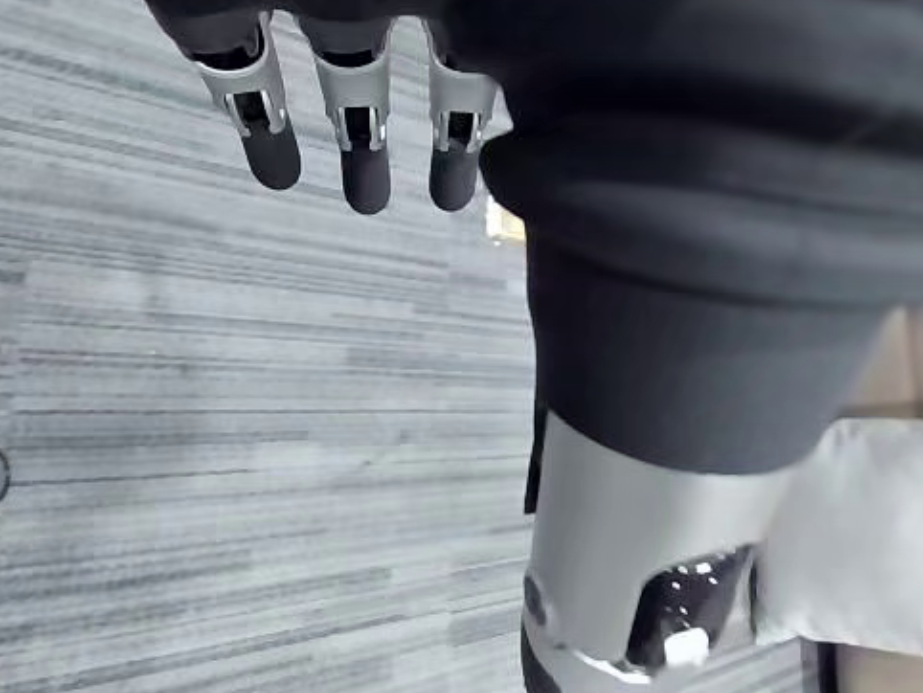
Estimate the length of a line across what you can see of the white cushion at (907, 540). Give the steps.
True span ≈ 38.7 cm
Edges: (906, 419), (908, 653)
Span in the image = √((908 - 906)² + (653 - 419)²) = 234 px
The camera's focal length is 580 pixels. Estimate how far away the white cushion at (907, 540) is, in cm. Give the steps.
Depth = focal length · true span / span in the image = 580 · 38.7 / 234 = 95.9 cm
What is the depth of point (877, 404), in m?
1.169
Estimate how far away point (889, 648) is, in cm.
99.1
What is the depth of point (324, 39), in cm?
12.2
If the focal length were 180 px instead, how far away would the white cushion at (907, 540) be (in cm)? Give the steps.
Depth = focal length · true span / span in the image = 180 · 38.7 / 234 = 29.8 cm
